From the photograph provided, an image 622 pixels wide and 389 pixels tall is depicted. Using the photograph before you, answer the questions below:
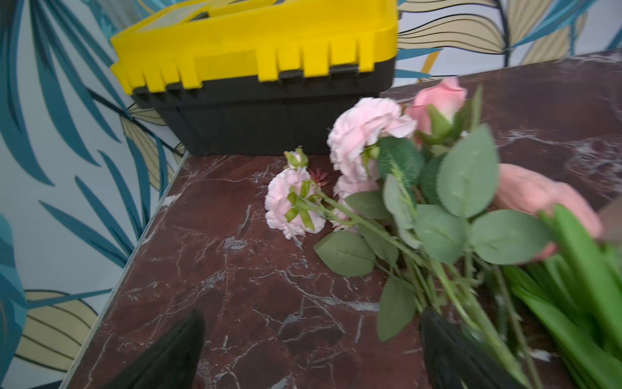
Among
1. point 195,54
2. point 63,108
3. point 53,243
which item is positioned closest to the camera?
point 195,54

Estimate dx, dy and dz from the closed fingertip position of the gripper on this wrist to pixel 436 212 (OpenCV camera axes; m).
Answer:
(0.087, -0.038, 0.055)

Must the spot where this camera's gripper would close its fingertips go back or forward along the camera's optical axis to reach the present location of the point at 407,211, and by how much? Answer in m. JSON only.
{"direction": "forward", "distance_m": 0.063}

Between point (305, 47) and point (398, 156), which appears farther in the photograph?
point (305, 47)

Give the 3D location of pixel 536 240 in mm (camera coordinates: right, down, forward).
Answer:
(132, 26, 127)

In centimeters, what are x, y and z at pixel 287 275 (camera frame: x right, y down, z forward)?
(-2.5, 8.4, 23.8)

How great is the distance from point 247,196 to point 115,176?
0.724 feet

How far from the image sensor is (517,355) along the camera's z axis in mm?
159

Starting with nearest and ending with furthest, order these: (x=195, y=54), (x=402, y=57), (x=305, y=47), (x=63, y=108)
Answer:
(x=305, y=47)
(x=195, y=54)
(x=63, y=108)
(x=402, y=57)

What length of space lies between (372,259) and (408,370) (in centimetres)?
8.7

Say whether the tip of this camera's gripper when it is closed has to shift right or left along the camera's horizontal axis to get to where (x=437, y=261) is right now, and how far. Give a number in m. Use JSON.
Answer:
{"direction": "right", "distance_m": 0.087}

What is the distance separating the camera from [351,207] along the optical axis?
8.64 inches

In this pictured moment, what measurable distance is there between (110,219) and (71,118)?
0.139 metres

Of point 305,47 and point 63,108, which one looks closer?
point 305,47

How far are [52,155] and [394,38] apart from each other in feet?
1.367

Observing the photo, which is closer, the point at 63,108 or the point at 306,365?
the point at 306,365

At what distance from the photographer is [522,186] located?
144 millimetres

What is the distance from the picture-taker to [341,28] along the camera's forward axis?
201mm

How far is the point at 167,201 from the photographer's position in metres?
0.345

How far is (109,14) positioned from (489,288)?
61.1 cm

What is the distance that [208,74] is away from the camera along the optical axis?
9.93 inches

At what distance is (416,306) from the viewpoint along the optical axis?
0.190 metres

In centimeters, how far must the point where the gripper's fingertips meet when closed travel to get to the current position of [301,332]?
13.0

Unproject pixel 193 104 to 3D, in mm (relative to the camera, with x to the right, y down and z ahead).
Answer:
(-156, -112, 291)

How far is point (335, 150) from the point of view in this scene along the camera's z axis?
0.630 ft

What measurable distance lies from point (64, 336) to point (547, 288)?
50.3 centimetres

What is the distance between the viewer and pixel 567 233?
4.49 inches
